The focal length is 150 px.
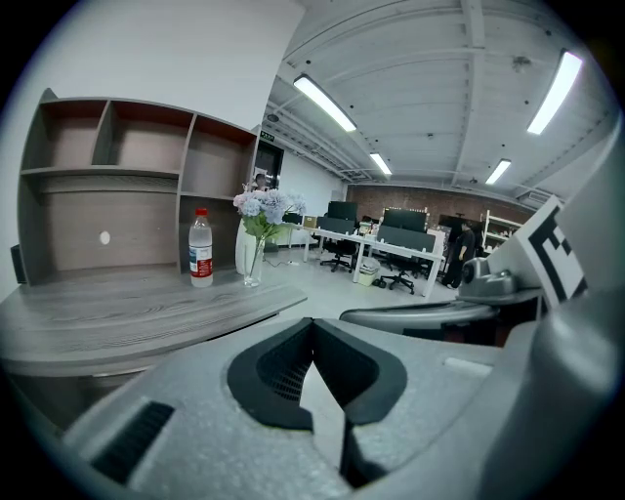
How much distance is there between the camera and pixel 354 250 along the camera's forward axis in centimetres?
287.1

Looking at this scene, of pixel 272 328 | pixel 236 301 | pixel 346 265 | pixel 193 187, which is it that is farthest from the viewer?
pixel 346 265

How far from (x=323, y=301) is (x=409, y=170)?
167.43 inches

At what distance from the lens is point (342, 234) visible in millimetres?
2434

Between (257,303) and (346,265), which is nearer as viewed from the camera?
(257,303)

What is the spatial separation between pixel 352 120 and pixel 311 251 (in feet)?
10.351

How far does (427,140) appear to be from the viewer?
2.050m

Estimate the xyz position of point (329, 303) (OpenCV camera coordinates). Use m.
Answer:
(0.195, 0.681, 1.686)

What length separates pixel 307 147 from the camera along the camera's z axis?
11.608ft

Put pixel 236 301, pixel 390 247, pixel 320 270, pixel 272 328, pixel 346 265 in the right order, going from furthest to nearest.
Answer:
pixel 346 265, pixel 320 270, pixel 390 247, pixel 236 301, pixel 272 328

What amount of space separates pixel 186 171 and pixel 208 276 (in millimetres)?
420

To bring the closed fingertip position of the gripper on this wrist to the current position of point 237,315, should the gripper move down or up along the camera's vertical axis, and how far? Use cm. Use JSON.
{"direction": "down", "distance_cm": 10.5}

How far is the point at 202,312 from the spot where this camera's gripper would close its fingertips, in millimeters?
322

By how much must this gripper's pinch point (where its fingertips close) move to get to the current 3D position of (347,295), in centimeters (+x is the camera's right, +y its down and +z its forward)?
(45.6, 61.8, 181.9)

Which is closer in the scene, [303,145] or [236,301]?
[236,301]

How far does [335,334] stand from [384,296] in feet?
7.460

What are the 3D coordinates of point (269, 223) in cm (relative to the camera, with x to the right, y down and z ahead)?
(-10.9, -5.8, 35.1)

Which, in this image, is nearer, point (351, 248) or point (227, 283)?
point (227, 283)

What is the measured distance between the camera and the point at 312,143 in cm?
324.4

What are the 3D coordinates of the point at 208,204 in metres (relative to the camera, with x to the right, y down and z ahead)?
(-0.435, -0.174, 0.524)

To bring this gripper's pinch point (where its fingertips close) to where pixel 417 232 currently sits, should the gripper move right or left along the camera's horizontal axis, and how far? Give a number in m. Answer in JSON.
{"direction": "right", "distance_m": 1.391}

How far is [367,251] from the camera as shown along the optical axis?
287.1 centimetres

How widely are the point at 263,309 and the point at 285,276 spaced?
196.6 centimetres

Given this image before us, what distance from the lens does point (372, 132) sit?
2.399m

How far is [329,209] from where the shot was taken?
2.753 metres

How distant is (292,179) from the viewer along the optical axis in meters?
3.812

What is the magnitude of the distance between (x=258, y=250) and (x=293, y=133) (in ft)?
11.911
